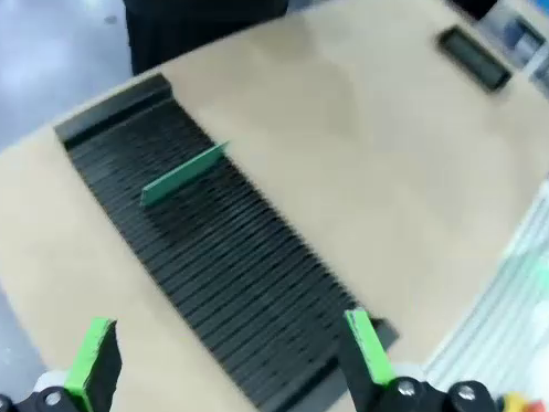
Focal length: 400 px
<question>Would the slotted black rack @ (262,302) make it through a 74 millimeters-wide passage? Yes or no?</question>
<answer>no</answer>
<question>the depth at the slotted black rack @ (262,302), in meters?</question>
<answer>0.453</answer>
